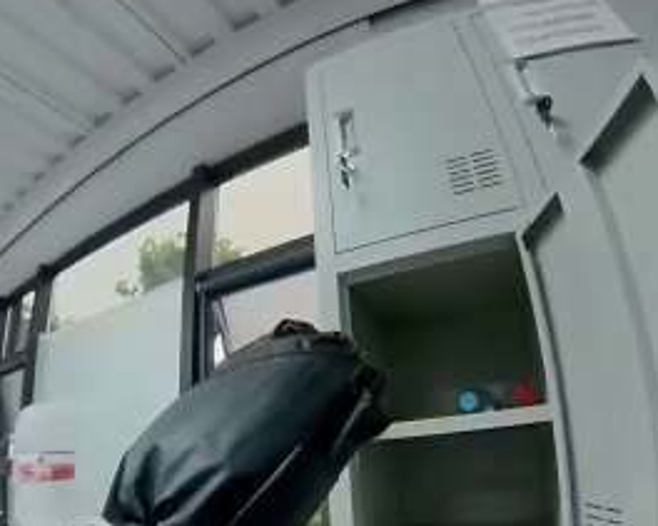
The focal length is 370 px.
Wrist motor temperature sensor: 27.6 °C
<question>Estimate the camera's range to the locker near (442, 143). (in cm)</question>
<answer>54.8</answer>
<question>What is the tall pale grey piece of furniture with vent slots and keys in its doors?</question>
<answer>A set of lockers</answer>
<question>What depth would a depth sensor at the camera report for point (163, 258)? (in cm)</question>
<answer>197.2</answer>
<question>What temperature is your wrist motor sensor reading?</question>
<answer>My wrist motor temperature sensor reads 27.6 °C.</answer>
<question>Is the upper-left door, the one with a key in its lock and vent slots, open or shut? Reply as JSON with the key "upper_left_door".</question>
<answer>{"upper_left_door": "shut"}</answer>
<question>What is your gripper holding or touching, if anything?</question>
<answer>A shiny black, bag-like bundle is right in front of me, but my gripper's fingers aren't visible, so I can't tell for certain whether I'm holding it.</answer>
